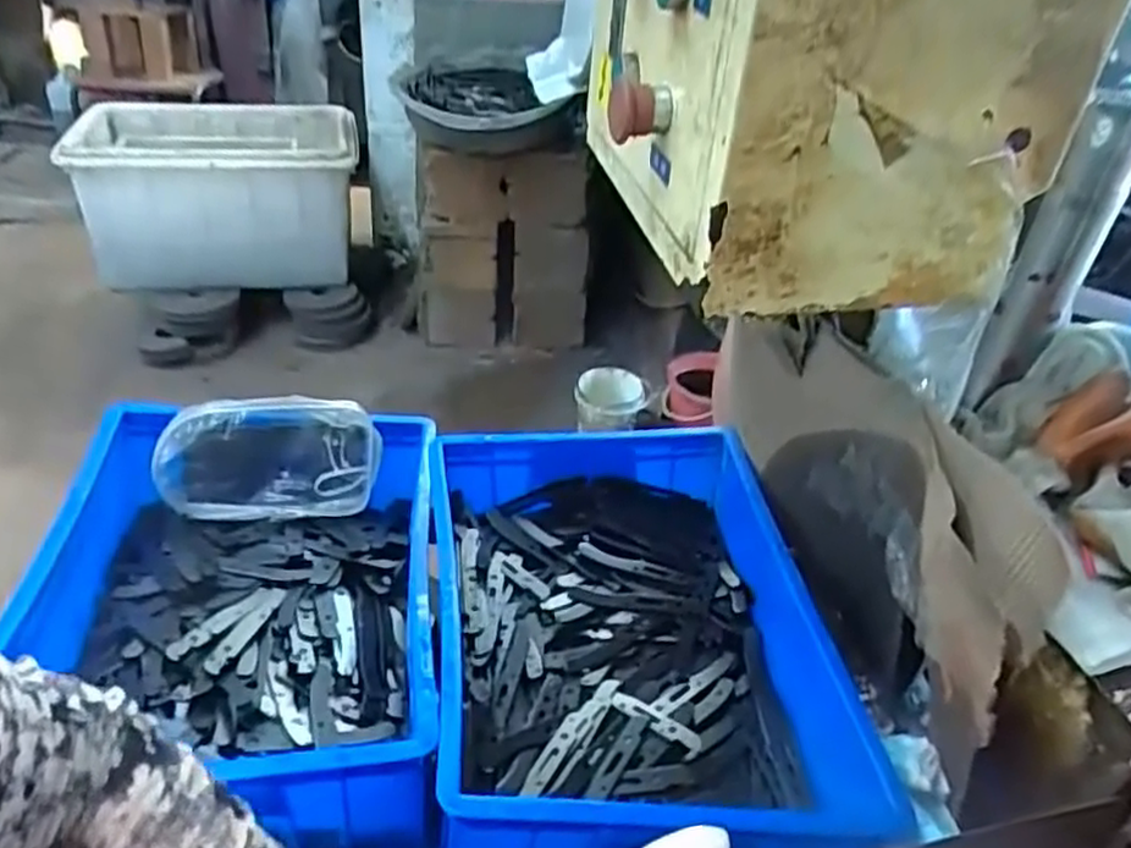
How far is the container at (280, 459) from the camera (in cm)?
80.7
